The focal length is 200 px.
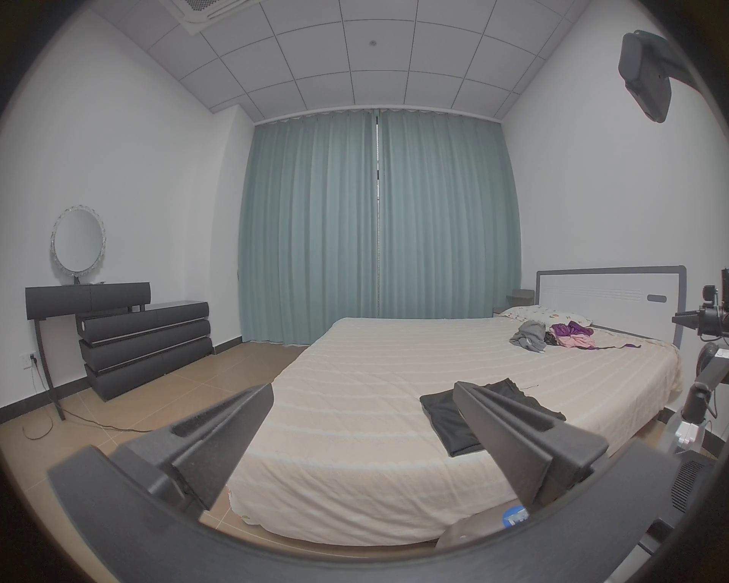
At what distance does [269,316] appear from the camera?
211.1 centimetres

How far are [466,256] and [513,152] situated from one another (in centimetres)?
152.8

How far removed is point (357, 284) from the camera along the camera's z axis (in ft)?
6.658

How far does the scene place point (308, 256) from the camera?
80.59 inches

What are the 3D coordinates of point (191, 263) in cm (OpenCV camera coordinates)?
(-182.7, -29.7, 166.7)

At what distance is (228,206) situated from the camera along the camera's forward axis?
183.1 centimetres

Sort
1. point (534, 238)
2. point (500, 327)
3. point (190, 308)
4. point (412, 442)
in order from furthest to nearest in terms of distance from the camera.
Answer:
point (534, 238) > point (190, 308) > point (500, 327) > point (412, 442)

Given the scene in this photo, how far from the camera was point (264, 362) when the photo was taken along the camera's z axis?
164.6cm

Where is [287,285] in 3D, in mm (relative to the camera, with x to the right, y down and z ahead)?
(-839, -66, 2082)

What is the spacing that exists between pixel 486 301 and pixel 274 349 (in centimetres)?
238.7

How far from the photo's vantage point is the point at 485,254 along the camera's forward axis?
76.10 inches

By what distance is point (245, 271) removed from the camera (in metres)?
2.096

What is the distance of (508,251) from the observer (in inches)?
75.35

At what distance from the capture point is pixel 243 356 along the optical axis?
1733 millimetres

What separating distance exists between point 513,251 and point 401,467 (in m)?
2.447

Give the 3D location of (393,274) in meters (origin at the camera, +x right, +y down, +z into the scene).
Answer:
(0.300, -0.174, 2.001)

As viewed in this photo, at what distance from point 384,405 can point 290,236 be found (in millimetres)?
2006

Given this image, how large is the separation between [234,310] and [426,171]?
2.685m

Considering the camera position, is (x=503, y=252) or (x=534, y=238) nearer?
(x=534, y=238)

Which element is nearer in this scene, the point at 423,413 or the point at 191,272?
the point at 423,413

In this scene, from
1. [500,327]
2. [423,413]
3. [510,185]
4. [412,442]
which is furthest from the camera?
[510,185]

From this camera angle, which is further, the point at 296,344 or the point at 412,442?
the point at 296,344

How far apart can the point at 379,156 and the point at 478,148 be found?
124.8 cm
